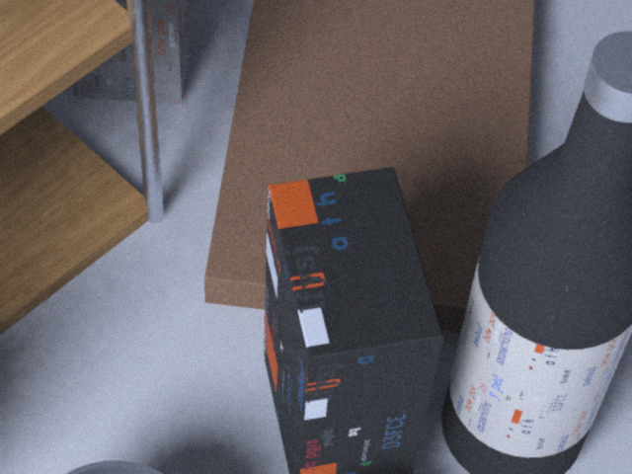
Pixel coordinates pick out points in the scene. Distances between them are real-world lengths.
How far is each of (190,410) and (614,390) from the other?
0.749 ft

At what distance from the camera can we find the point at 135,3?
737mm

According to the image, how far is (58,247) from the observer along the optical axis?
0.87 meters

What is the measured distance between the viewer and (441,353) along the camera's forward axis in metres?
0.86

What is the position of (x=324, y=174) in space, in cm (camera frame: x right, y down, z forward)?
(0.5, -3.5, 88.4)

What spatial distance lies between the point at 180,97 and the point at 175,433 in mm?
216

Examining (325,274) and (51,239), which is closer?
(325,274)

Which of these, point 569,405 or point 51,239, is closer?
point 569,405

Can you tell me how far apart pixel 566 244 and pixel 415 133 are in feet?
0.89

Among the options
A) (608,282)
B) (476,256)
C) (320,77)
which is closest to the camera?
(608,282)

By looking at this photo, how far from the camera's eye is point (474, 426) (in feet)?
2.55

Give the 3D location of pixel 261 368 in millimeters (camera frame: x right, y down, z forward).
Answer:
(-29, 71, 846)

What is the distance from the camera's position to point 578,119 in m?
0.61

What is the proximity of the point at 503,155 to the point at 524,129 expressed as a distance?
0.076 ft

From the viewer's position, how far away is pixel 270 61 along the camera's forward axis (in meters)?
0.93

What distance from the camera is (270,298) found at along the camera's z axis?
30.61 inches

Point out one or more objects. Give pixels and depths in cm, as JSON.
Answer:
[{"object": "box", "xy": [348, 325], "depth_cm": 67.6}]

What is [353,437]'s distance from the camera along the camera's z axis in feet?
2.44
